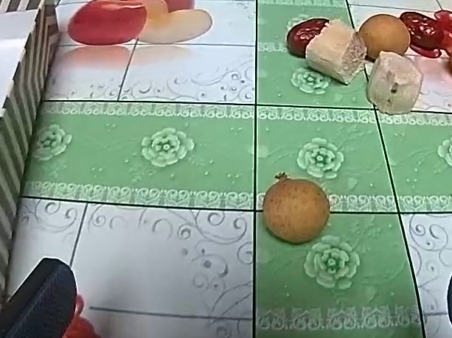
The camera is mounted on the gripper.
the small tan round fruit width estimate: 2.4 centimeters
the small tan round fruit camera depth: 15.5 centimeters
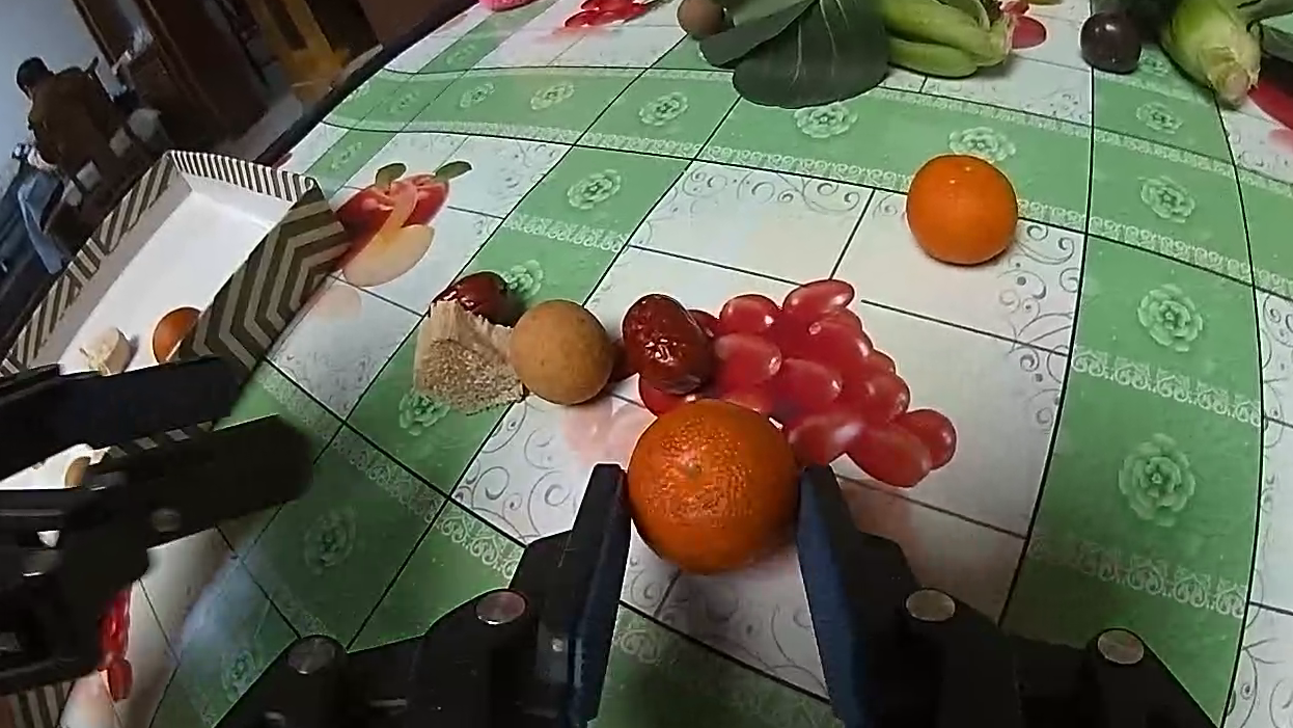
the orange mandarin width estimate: 3.1 centimeters
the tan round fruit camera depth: 15.5 centimeters
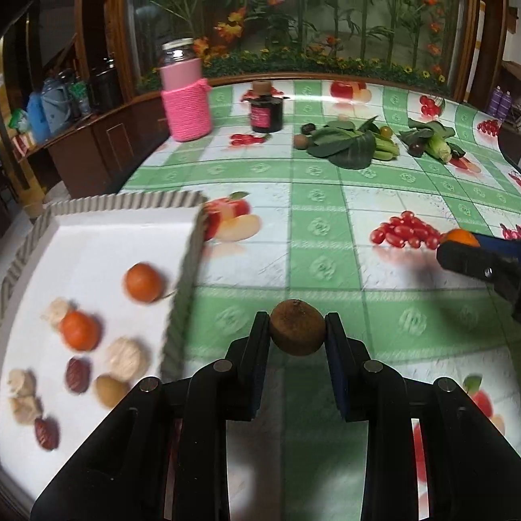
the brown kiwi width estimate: 2.5 centimeters
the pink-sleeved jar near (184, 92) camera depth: 29.0 centimeters
